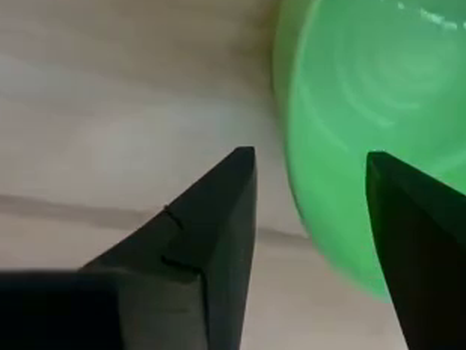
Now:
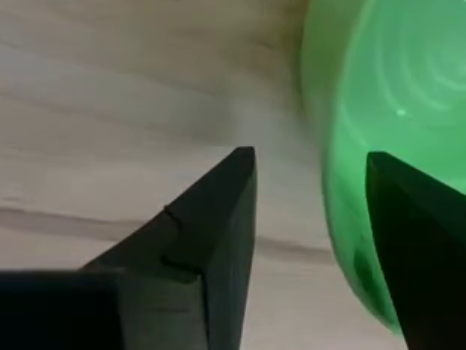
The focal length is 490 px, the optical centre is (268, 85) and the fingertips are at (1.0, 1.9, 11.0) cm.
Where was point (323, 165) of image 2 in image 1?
[287, 157]
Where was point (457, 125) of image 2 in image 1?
[413, 122]
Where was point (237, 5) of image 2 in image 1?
[216, 22]
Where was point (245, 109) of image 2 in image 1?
[228, 110]
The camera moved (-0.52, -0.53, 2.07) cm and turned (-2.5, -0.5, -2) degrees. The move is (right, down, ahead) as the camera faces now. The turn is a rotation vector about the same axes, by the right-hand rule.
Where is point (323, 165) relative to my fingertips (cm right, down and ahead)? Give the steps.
Same point in image 1: (287, 157)
Lens distortion: small
Without the rotation = (287, 157) rotated by (2.5, 0.5, 2) degrees = (289, 136)
Shift in x = 289 - 323 = -34 px
Pixels from centre = 289 - 268 = 21 px
Depth = (focal length × move right - pixels from centre × move ahead) / shift = (490 × (-0.52) - 21 × 2.07) / (-34) = (-254.8 - 43.47) / (-34) = -298.27 / (-34) = 8.8 cm
Right of the camera = (x - centre x) × depth / focal length = (323 - 268) × 8.8 / 490 = 1.0 cm
Down from the camera = (y - centre y) × depth / focal length = (165 - 85) × 8.8 / 490 = 1.4 cm
Offset = (right, down, depth) - fingertips = (1.0, 1.4, 8.8) - (1.0, 1.9, 11.0) = (0.0, -0.5, -2.2) cm
Would the fingertips close on that exact spot? maybe
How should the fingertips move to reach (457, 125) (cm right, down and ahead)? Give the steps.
Same point in image 1: (413, 122)
Lens distortion: small
Without the rotation = (413, 122) rotated by (2.5, 0.5, 2) degrees = (416, 106)
Shift in x = 416 - 457 = -41 px
Pixels from centre = 416 - 268 = 148 px
Depth = (focal length × move right - pixels from centre × move ahead) / shift = (490 × (-0.52) - 148 × 2.07) / (-41) = (-254.8 - 306.36) / (-41) = -561.16 / (-41) = 13.7 cm
Right of the camera = (x - centre x) × depth / focal length = (457 - 268) × 13.7 / 490 = 5.3 cm
Down from the camera = (y - centre y) × depth / focal length = (125 - 85) × 13.7 / 490 = 1.1 cm
Offset = (right, down, depth) - fingertips = (5.3, 1.1, 13.7) - (1.0, 1.9, 11.0) = (4.3, -0.8, 2.7) cm
Would the fingertips close on that exact spot? no
